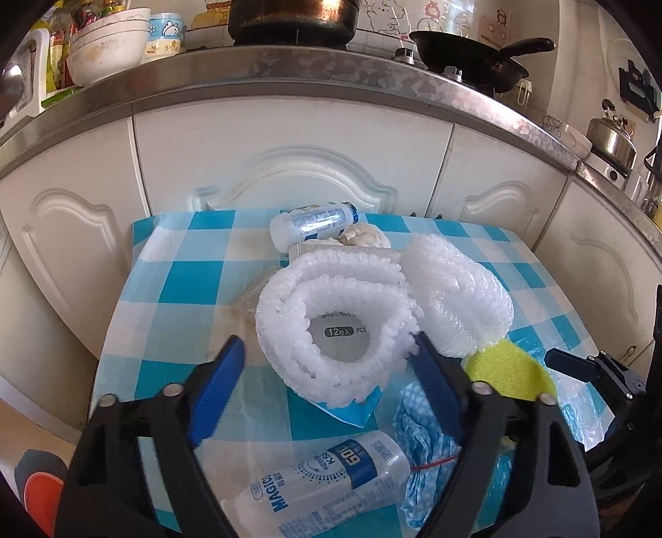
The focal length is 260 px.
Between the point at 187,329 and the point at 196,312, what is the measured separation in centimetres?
1.8

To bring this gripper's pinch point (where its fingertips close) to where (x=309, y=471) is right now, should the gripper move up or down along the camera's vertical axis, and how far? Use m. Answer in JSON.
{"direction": "down", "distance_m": 0.060}

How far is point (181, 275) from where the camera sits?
214 mm

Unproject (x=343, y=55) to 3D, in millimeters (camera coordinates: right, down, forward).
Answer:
(16, -209, 181)

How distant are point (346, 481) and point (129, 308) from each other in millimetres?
216

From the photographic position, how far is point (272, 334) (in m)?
0.099

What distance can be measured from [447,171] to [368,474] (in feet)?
1.231

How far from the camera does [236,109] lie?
0.222m

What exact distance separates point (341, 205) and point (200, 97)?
20.1 centimetres

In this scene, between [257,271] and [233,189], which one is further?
[233,189]

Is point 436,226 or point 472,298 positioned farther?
point 436,226

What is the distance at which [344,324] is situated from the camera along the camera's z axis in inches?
6.63

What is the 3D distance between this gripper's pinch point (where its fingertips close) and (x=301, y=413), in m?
0.062

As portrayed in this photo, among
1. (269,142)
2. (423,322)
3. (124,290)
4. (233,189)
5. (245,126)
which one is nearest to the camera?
(423,322)

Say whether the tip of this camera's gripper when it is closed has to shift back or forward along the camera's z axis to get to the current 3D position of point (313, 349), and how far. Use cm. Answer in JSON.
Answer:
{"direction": "back", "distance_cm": 3.2}

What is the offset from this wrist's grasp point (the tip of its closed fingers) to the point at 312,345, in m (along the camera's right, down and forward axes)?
(-0.006, -0.004, -0.031)

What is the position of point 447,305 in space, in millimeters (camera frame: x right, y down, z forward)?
(62, 18, 119)

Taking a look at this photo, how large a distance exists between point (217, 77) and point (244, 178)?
0.428 feet

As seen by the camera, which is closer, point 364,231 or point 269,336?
point 269,336

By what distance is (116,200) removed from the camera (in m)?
0.246

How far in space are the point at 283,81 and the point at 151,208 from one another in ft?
0.756

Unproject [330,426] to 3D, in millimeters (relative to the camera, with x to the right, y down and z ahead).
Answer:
(2, 101, 141)

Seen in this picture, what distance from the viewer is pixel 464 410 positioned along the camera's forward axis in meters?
0.062

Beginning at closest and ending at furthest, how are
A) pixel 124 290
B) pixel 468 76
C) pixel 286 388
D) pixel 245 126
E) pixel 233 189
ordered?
pixel 286 388
pixel 124 290
pixel 245 126
pixel 233 189
pixel 468 76

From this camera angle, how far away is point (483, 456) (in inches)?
1.61

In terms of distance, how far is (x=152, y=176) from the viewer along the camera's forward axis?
0.244 meters

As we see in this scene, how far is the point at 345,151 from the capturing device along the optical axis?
28.5 centimetres
